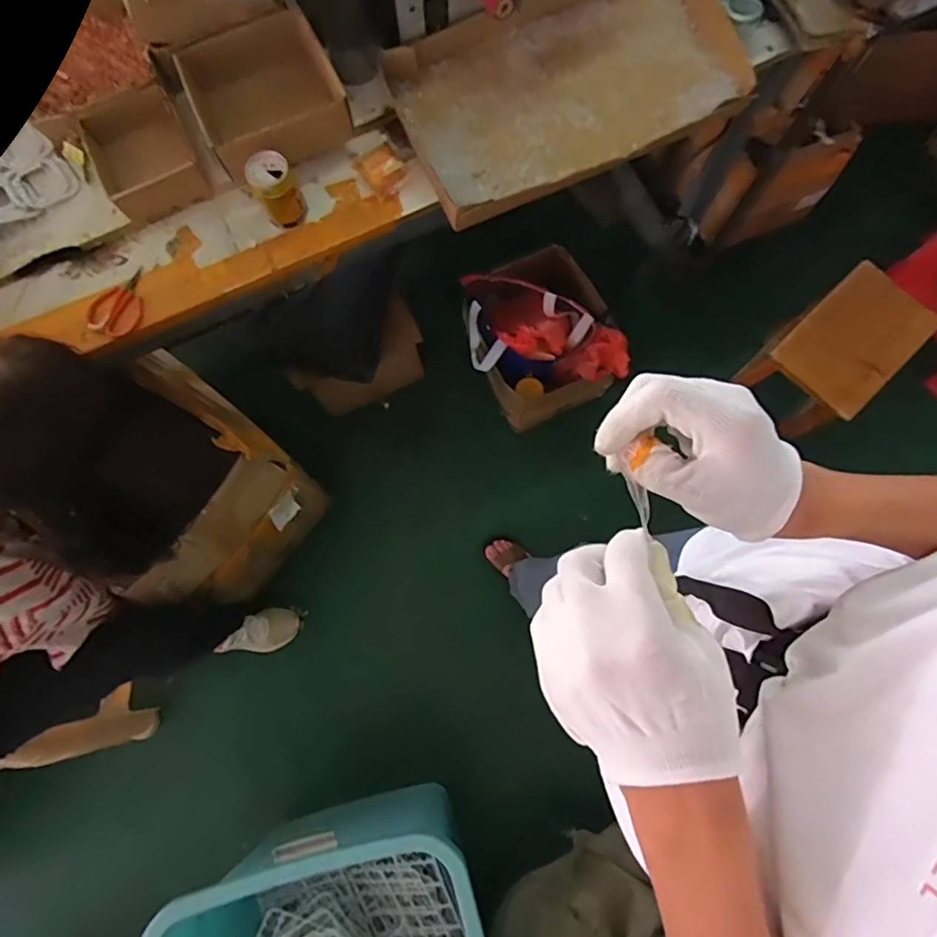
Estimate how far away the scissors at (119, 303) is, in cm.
78.8
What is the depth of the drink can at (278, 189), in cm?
78.2
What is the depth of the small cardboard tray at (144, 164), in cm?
80.9
